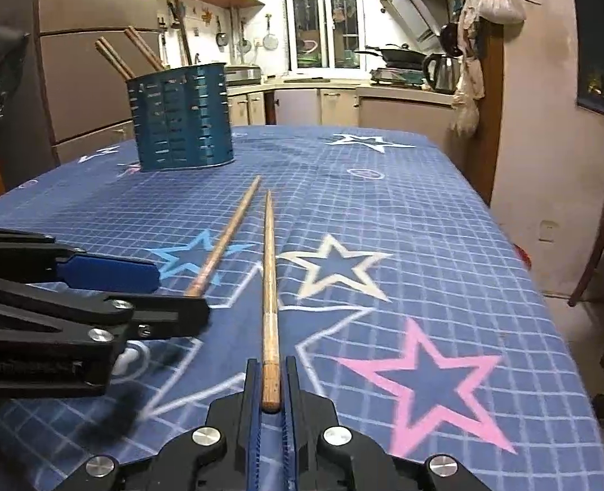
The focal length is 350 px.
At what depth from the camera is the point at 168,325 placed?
12.5 cm

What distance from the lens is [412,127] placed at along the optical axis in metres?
1.465

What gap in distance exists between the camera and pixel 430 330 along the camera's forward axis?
15.2cm

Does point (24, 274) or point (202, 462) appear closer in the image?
point (202, 462)

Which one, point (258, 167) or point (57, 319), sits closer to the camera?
point (57, 319)

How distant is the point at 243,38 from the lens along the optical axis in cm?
301.0

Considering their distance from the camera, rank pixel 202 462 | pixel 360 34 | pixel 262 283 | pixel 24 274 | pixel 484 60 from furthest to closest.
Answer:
1. pixel 360 34
2. pixel 484 60
3. pixel 262 283
4. pixel 24 274
5. pixel 202 462

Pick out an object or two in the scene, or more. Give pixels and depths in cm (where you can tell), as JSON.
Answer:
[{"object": "steel kettle", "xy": [439, 69], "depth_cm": 143.0}, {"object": "holder", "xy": [180, 119], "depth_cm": 41.3}, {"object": "barred window", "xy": [324, 9]}]

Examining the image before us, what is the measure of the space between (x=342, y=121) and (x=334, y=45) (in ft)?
3.197

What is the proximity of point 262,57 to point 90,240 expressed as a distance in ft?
11.236

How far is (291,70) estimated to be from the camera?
3.227 m

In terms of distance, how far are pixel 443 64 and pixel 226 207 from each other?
158.2cm

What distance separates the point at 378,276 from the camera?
0.635 ft

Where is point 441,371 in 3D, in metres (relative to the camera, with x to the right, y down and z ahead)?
(0.059, 0.050, 0.128)

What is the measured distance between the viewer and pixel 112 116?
0.979 metres

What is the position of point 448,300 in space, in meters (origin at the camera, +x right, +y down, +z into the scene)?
(0.078, 0.028, 0.171)

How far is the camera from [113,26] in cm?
87.5

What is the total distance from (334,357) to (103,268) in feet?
0.399
